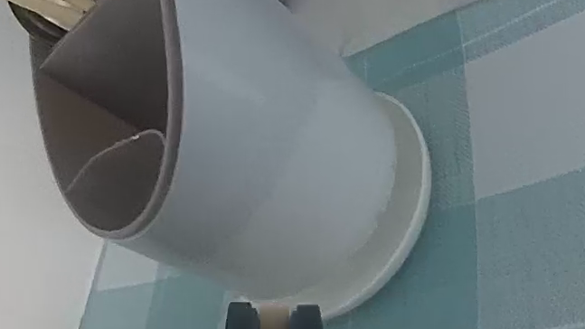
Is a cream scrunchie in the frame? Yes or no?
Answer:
No.
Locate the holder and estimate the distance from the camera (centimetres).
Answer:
(261, 128), 17 cm
